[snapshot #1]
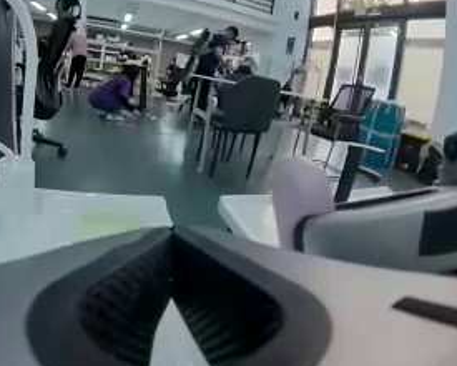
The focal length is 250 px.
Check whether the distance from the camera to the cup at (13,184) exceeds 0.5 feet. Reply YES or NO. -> YES
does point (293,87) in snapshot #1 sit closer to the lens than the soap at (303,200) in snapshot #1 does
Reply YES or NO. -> NO
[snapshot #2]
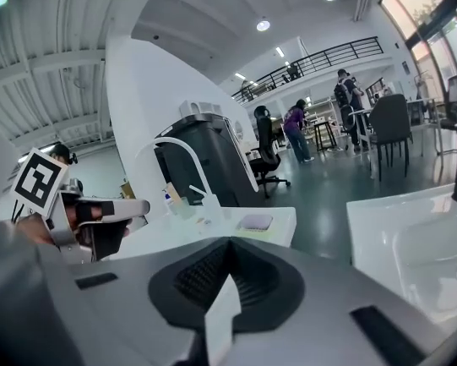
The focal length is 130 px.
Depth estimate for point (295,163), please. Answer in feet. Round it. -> approx. 8 feet
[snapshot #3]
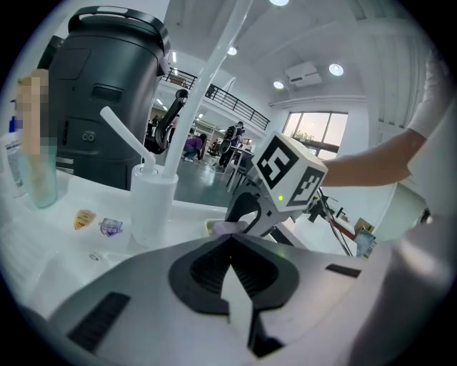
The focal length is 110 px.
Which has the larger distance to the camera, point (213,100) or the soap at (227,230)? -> point (213,100)
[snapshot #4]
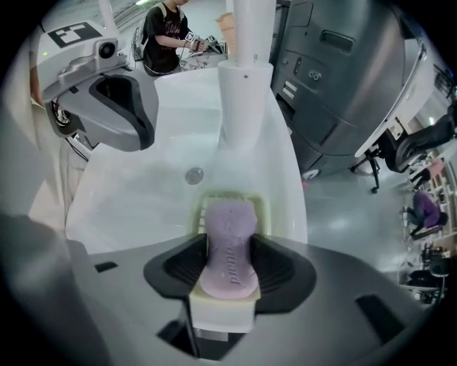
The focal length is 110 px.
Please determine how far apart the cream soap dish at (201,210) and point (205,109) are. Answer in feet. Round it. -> approx. 1 foot
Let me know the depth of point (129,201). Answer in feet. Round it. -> approx. 1 foot
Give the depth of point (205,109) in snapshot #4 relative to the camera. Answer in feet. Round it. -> approx. 1 foot
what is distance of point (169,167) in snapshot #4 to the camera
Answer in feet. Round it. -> approx. 1 foot
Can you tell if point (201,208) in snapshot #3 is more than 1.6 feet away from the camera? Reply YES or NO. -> NO
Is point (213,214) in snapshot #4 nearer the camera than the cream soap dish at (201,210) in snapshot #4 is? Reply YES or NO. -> YES
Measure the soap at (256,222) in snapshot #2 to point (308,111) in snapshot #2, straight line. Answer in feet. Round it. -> approx. 18 feet
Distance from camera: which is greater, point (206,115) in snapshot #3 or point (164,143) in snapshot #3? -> point (206,115) in snapshot #3
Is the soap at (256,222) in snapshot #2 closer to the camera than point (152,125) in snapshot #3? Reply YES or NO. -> YES
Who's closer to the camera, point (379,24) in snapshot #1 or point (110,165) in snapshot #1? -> point (110,165) in snapshot #1
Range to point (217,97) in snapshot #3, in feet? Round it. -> approx. 14 feet
